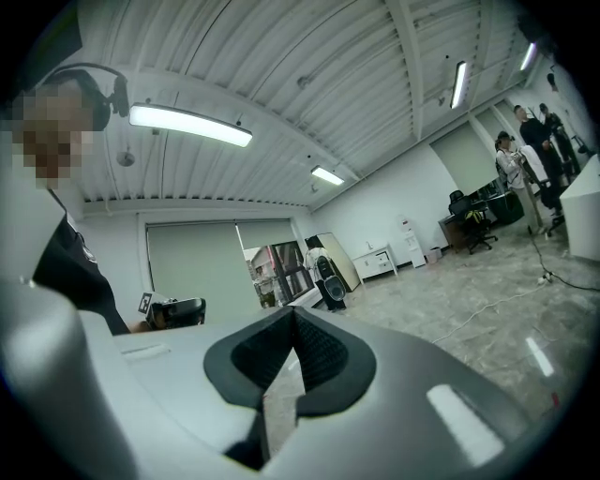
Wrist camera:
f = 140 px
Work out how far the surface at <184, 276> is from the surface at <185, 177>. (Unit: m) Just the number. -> 1.68
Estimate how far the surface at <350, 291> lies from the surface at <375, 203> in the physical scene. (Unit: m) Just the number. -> 2.64
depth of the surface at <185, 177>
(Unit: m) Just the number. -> 1.85
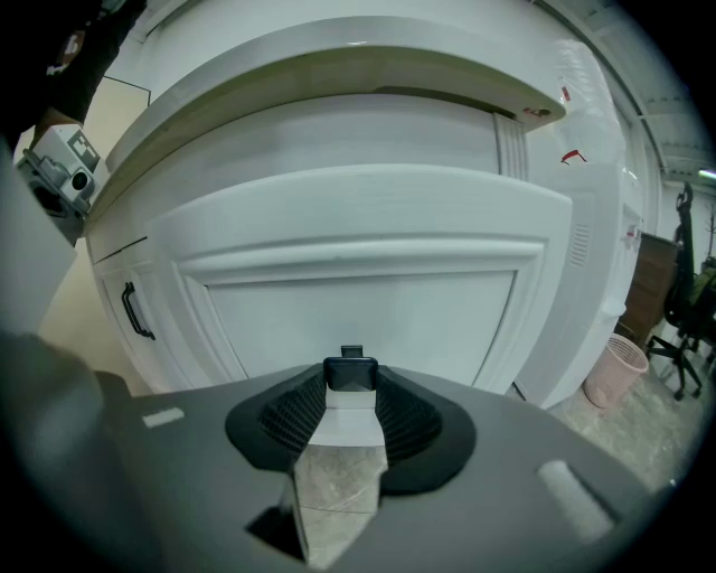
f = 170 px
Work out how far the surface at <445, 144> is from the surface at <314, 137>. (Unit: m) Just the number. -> 0.12
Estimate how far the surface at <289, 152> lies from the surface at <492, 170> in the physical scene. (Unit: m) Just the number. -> 0.20
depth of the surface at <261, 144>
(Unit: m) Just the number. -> 0.12
